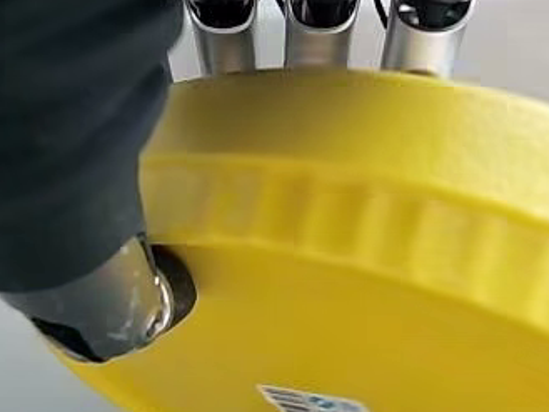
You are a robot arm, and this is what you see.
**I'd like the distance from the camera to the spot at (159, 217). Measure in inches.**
Somewhere near 4.3 inches.

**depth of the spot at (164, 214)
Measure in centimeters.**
It's roughly 10.8 centimeters from the lens.

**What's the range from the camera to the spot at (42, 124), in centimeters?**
The depth is 5.3 centimeters.

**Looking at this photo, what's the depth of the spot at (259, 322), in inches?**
Looks like 6.2 inches.

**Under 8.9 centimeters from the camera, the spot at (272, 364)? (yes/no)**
No.

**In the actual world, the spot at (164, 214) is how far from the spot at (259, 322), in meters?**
Estimated: 0.062 meters.

